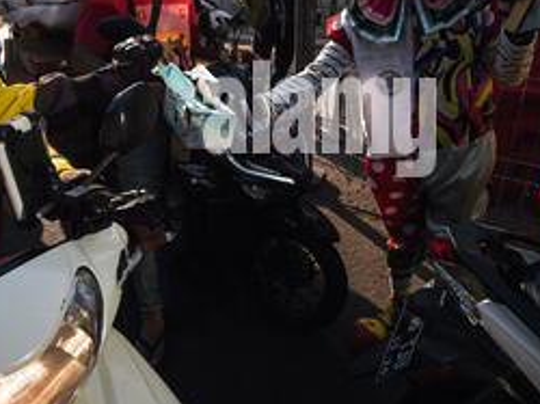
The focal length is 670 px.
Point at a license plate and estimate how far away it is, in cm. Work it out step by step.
Location: (400, 346)
Endpoints: (381, 381), (415, 314)
Size in pixels = √((415 - 381)² + (381 - 314)²) = 75 px
Actual size ≈ 22.3 cm
Distance from the camera = focal length × actual size / size in pixels = 670 × 22.3 / 75 = 199.2 cm
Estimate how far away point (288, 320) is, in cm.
285.4
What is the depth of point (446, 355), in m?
1.847
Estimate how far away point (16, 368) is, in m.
1.321
